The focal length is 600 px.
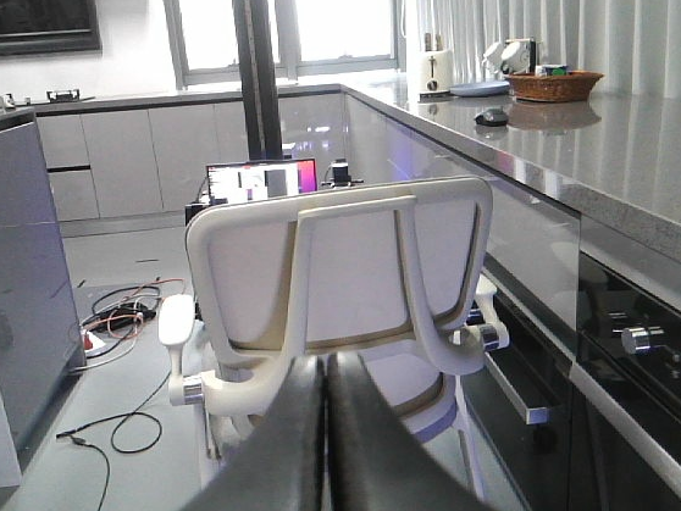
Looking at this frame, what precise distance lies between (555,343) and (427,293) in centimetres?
25.2

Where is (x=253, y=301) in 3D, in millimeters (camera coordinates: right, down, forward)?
(-126, 67, 871)

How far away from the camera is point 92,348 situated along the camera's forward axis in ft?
7.907

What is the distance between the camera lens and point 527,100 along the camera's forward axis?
1945 millimetres

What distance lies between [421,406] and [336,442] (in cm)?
97.7

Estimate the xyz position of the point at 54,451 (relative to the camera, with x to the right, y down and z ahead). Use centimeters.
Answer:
(-83.5, 57.3, 177.8)

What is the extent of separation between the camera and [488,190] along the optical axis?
884mm

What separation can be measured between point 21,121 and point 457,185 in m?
1.632

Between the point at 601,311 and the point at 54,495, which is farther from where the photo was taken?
the point at 54,495

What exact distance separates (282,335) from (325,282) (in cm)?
11.4

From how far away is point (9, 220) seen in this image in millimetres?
1757

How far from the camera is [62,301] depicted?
84.48 inches

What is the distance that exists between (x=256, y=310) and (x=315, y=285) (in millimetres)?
100

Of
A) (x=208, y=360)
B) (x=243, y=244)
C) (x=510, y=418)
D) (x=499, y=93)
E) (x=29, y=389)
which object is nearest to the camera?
(x=243, y=244)

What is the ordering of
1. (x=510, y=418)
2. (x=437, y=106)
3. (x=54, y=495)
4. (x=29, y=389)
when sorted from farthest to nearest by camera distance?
1. (x=437, y=106)
2. (x=29, y=389)
3. (x=54, y=495)
4. (x=510, y=418)

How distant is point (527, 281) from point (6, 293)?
140.9 cm

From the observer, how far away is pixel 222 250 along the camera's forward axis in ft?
2.666

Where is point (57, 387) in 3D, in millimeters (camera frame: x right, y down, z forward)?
(-949, 442, 2039)

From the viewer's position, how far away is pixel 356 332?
0.909 metres

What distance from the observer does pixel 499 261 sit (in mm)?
1281

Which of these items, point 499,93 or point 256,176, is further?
point 499,93

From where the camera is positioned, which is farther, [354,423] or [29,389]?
[29,389]

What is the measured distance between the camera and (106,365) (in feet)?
7.429
